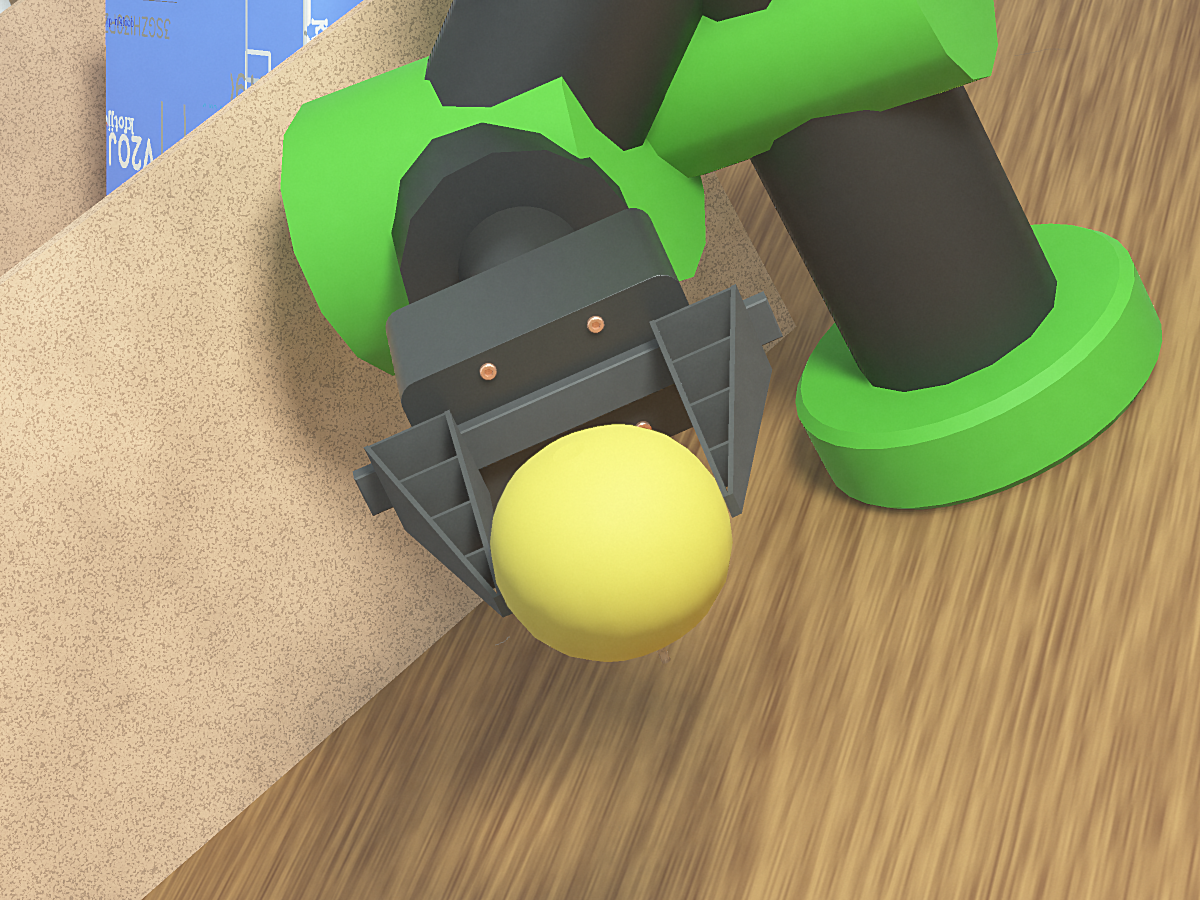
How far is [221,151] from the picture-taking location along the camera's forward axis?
3.633 ft

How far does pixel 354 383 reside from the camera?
45.34 inches

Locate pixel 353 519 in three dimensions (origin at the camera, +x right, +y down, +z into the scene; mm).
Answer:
(-93, 26, 1160)

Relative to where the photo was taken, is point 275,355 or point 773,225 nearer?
point 275,355

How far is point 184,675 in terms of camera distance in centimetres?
113.1

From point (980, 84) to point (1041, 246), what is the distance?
0.799ft

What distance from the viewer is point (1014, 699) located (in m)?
0.981

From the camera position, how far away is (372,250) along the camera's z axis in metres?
1.029

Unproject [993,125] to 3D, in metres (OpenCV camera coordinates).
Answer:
(0.170, -0.140, 1.329)

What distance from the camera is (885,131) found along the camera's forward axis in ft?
3.428

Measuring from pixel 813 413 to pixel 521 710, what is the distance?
0.496ft

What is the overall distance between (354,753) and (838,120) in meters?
0.302

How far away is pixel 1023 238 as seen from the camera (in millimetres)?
1090

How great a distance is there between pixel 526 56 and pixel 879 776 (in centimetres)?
25.8

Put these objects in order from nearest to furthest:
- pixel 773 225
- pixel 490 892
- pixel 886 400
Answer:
pixel 490 892 → pixel 886 400 → pixel 773 225

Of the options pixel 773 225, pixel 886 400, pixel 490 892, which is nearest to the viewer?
pixel 490 892

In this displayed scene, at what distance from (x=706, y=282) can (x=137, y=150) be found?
0.812 ft

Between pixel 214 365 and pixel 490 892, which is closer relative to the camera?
pixel 490 892

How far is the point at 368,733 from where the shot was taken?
1.156m

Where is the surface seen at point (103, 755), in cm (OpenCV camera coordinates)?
(-18.0, 11.1, 111.7)

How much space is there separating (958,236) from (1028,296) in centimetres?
4.0

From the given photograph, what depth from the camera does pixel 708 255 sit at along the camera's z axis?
1232 mm
